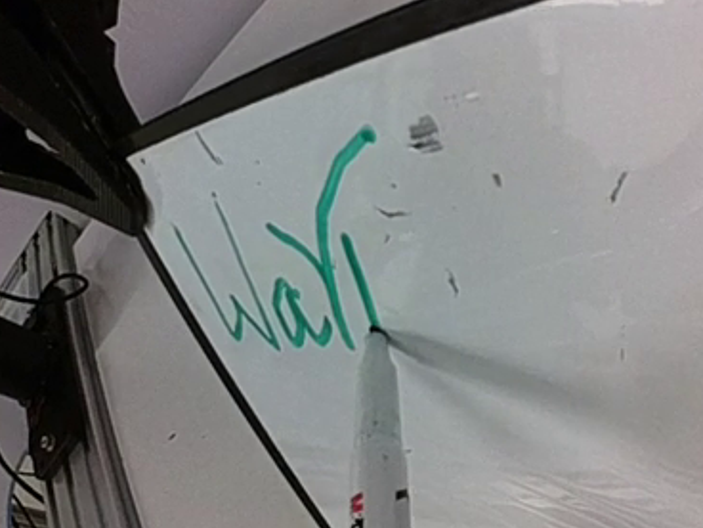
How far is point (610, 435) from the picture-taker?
11.1cm

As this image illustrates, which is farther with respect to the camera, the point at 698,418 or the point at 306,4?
the point at 306,4

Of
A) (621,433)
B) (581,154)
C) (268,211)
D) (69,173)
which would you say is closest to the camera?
(581,154)

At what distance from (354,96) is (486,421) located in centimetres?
7.1

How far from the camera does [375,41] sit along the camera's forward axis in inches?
3.78

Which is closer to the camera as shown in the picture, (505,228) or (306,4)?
(505,228)

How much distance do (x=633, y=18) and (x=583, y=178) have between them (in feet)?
0.083

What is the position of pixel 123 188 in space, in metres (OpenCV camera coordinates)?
(-0.062, -0.020, 0.170)

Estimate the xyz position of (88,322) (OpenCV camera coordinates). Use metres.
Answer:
(-0.238, 0.053, 0.562)

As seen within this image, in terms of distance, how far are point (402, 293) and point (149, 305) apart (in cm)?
41.1

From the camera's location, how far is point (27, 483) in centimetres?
49.8

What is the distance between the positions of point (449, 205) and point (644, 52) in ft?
0.142

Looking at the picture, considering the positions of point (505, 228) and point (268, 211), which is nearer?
point (505, 228)

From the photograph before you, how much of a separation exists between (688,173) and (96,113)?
152 mm

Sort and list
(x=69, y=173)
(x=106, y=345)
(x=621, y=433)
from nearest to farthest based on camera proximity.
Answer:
(x=621, y=433) → (x=69, y=173) → (x=106, y=345)

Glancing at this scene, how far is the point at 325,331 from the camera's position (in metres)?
0.151

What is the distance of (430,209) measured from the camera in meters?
0.108

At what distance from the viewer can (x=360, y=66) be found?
10.0 centimetres

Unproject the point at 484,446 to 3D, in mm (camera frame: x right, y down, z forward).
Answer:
(28, 39, 136)

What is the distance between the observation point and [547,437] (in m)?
0.122

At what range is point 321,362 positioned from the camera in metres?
0.161

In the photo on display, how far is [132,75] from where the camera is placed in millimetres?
624

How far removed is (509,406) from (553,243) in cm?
4.1
